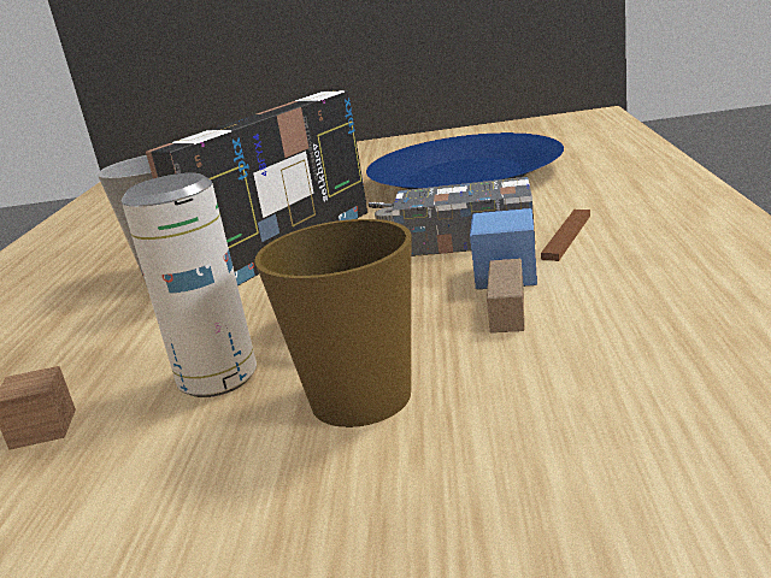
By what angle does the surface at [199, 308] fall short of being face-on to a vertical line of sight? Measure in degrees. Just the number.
90
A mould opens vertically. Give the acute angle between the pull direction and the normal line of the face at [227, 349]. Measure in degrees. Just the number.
90
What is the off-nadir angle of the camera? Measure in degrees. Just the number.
67
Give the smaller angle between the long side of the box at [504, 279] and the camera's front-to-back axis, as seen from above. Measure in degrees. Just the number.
13
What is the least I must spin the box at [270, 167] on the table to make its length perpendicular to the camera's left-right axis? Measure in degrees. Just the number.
39
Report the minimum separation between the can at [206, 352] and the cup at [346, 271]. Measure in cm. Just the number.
3.8
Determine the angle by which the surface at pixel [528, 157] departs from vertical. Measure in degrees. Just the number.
69
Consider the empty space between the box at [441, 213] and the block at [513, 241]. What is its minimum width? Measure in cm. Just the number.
3.6
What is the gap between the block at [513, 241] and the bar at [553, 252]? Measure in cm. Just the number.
0.6
